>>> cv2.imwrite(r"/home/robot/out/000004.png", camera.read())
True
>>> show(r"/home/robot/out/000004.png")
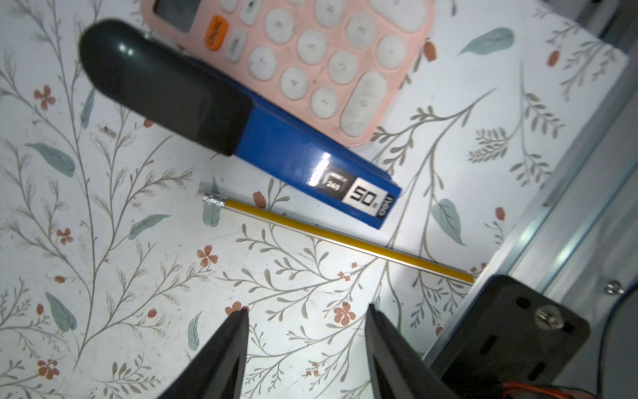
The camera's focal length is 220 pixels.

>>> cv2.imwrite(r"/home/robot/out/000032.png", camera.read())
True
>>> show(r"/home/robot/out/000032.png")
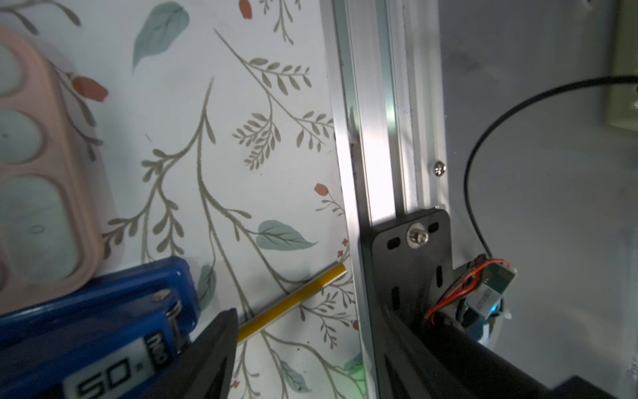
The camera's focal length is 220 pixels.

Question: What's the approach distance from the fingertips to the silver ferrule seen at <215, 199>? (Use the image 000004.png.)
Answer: 66 mm forward.

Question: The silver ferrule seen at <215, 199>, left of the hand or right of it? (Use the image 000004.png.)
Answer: Left, no doubt.

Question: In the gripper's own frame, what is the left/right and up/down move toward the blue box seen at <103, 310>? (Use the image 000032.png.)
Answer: 73 mm left and 19 mm up in the gripper's frame.

